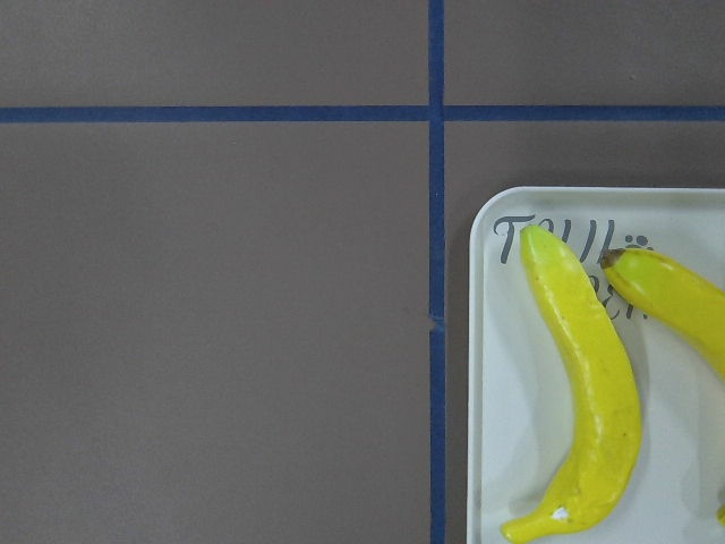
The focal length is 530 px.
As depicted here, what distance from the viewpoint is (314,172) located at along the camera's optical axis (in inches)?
13.47

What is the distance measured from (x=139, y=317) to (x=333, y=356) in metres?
0.129

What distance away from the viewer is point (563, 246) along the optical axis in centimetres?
31.8

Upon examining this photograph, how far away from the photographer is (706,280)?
317 millimetres

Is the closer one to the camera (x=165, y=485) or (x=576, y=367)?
(x=576, y=367)

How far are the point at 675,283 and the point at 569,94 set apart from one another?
136 mm

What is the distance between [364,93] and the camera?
34.1 cm

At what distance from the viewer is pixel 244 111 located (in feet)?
1.118

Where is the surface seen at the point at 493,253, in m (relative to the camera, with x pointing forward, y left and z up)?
(0.343, -0.085, 0.014)

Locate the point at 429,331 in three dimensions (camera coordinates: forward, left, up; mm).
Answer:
(346, -44, -37)

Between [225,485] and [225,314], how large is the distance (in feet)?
0.373

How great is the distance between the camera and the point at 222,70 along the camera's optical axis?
34.0 centimetres

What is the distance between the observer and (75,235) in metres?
0.343

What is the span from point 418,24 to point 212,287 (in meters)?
0.216

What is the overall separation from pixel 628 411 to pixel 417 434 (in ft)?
0.424

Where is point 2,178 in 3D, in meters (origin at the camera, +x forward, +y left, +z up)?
(0.342, 0.235, 0.063)

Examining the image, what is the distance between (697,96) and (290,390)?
1.073 ft

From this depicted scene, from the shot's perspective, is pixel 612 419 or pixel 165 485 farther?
pixel 165 485

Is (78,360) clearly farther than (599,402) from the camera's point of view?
Yes

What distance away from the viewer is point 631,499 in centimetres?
34.8

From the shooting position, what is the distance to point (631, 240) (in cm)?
34.4
